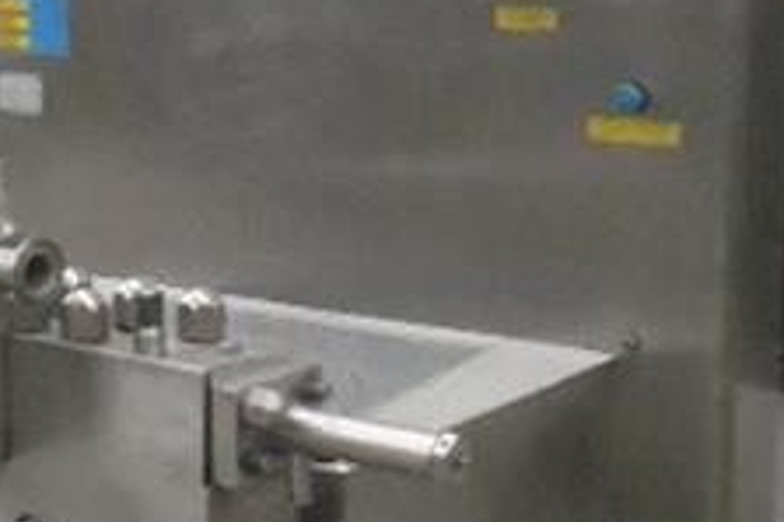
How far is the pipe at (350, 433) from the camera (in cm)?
119.4
